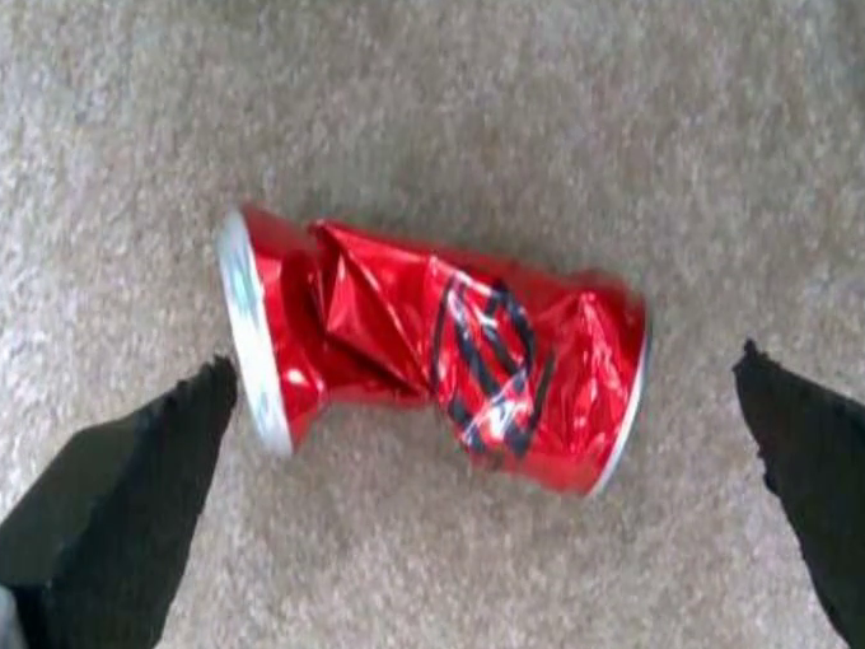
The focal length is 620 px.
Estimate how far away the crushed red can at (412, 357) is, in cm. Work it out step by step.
Actual span ≈ 11.0 cm
Endpoints: (229, 322), (641, 402)
Span in the image = √((641 − 229)² + (402 − 322)²) = 420 px
Depth = focal length × actual span / span in the image = 620 × 11.0 / 420 = 16.2 cm
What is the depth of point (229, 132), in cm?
19.9
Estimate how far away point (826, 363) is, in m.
0.243
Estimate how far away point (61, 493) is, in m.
0.084
